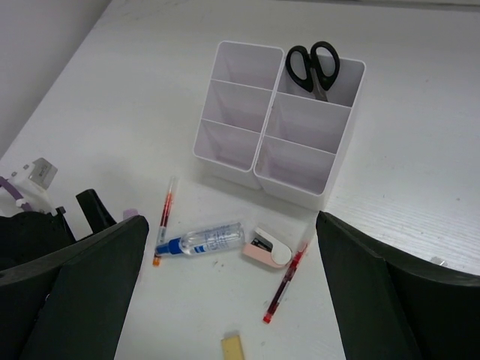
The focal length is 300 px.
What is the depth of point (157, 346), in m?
0.39
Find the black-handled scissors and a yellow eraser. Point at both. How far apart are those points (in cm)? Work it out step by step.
Black-handled scissors: pixel (317, 82), depth ≈ 36.4 cm
Yellow eraser: pixel (230, 344), depth ≈ 36.3 cm
Gap across the image ≈ 34.1 cm
Depth gap = 36.4 - 36.3 = 0.1 cm
Straight-line distance = √(gap across the image² + depth gap²) = √(34.1² + 0.1²) = 34.1 cm
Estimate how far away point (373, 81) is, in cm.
46.6
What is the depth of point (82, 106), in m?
0.62
